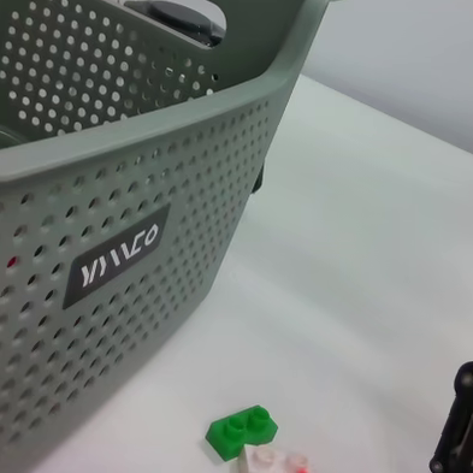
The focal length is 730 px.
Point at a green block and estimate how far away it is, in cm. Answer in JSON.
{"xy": [247, 427], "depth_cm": 33.7}
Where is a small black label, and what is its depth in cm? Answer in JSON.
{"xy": [119, 253], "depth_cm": 25.5}
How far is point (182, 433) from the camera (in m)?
0.331
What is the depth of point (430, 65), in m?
0.920
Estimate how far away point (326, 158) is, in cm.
70.7
